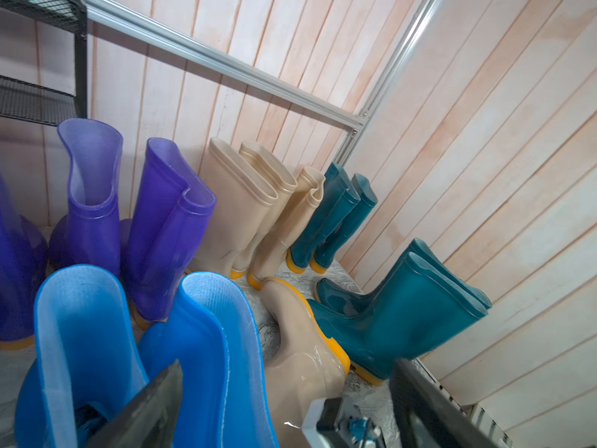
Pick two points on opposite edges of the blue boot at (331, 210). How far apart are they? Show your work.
Physical size ≈ 27.7 cm
Opposite edges: (302, 273), (347, 176)
Apparent size = √((347 − 302)² + (273 − 176)²) = 107 px
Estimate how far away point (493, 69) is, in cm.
59.2
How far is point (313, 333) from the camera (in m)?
0.469
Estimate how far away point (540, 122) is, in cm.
54.3
